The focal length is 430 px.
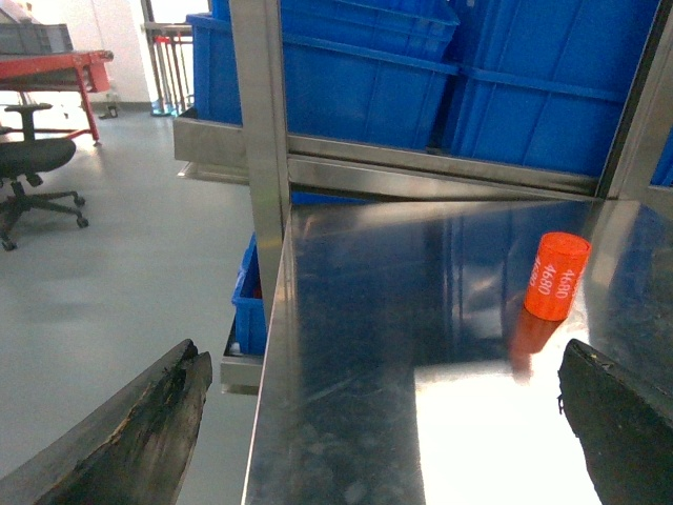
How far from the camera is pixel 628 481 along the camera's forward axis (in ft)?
0.262

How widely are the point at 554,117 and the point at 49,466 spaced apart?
85.5 cm

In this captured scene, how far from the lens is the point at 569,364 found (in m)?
0.098

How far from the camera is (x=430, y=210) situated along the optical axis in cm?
69.6

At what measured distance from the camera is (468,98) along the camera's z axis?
0.738 m

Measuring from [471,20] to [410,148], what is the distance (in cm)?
24.2

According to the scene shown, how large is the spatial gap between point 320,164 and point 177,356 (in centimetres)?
63.7

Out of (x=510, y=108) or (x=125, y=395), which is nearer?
(x=125, y=395)

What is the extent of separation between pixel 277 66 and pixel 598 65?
1.758 feet

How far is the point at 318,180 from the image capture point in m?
0.716

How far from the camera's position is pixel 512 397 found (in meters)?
0.355

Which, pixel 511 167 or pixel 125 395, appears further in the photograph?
pixel 511 167

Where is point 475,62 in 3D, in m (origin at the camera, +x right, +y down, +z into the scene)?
(0.224, -0.339, 0.710)

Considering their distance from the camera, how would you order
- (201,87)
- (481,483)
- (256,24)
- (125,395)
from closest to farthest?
(125,395), (481,483), (256,24), (201,87)

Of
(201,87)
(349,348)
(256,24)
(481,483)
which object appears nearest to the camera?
(481,483)

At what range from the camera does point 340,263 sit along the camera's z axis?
0.551 meters

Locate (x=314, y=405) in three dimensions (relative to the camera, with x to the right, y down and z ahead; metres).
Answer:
(-0.023, 0.117, 0.347)

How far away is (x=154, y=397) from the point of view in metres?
0.078

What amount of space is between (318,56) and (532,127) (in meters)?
0.401

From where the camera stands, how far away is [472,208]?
0.702m

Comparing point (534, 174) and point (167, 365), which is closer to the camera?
point (167, 365)

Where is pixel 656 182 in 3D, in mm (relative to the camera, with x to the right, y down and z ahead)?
(612, -158, 820)

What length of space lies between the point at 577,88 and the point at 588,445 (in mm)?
788
